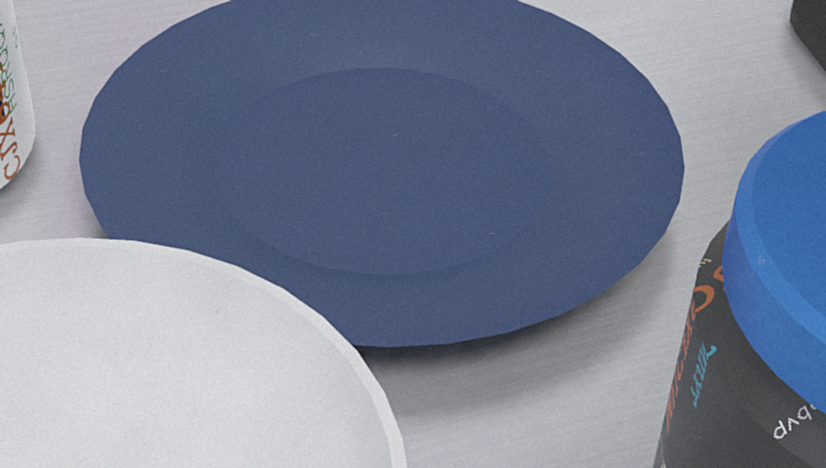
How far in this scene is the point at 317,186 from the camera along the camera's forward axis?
1.362 ft

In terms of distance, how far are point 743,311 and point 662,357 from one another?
6.91 inches

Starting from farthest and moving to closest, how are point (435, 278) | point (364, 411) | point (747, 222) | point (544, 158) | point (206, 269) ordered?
point (544, 158)
point (435, 278)
point (206, 269)
point (364, 411)
point (747, 222)

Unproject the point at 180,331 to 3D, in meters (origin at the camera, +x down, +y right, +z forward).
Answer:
(0.024, -0.057, 0.340)

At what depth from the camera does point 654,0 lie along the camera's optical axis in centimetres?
51.0

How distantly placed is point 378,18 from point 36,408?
195mm

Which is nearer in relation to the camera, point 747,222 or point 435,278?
point 747,222

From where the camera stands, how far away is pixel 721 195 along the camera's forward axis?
42.5 centimetres

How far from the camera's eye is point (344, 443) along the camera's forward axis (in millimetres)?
312

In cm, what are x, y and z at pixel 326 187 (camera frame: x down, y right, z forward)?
(-1.4, -2.6, 41.5)

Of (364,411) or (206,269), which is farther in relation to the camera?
(206,269)

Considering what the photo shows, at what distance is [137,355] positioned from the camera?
0.34m

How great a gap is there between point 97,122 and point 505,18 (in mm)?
143

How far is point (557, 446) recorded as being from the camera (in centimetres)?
34.7

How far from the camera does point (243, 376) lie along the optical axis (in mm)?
334

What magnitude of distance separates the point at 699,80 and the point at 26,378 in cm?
24.9

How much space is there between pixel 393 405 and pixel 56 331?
86mm

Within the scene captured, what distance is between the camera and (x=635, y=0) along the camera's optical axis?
0.51 m

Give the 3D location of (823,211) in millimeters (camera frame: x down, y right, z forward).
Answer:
(-3, 59, 201)

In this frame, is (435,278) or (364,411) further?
(435,278)

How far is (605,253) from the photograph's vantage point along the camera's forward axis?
0.38 meters

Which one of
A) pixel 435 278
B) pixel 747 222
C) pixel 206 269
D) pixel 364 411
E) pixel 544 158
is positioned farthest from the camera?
pixel 544 158

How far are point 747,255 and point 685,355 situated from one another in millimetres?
29
